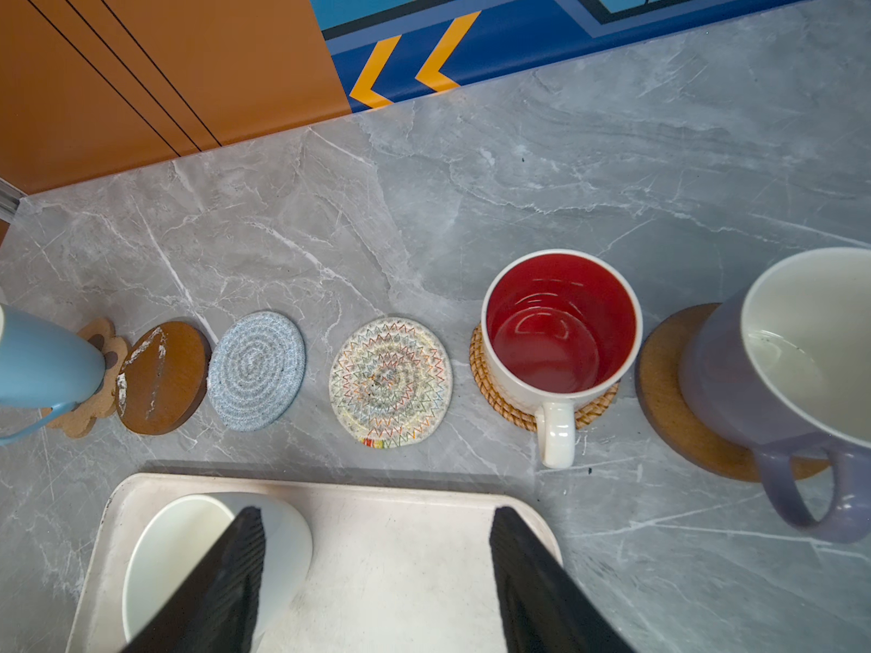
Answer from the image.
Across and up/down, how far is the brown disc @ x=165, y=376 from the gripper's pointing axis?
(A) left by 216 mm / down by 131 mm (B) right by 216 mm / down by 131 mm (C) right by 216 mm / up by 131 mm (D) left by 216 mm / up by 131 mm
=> A
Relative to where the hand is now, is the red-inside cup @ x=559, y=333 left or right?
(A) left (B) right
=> B
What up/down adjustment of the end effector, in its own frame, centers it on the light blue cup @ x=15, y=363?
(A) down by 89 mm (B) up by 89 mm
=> A
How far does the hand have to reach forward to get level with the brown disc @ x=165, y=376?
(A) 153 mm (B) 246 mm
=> B
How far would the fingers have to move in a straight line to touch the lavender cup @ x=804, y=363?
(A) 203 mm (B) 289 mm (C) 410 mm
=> B
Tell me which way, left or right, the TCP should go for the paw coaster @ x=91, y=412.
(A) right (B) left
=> B
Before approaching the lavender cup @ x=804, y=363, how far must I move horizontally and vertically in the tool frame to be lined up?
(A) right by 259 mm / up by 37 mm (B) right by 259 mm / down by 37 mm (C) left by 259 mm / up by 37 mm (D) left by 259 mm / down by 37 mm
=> B
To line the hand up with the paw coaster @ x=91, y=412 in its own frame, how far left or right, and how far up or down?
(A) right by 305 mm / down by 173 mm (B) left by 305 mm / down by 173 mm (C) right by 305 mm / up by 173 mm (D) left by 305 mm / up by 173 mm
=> B
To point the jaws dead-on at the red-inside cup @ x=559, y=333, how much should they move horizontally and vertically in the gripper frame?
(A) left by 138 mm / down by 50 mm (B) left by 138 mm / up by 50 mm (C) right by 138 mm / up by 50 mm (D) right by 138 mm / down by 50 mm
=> D
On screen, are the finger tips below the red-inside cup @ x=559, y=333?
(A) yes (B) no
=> A
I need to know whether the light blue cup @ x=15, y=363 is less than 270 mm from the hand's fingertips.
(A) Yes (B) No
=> B
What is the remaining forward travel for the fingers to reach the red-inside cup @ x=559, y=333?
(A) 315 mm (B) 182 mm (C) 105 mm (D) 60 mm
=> B
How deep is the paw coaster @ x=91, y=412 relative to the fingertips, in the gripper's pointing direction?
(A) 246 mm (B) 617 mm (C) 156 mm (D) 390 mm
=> A
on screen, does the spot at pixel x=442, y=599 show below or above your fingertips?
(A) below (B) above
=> A
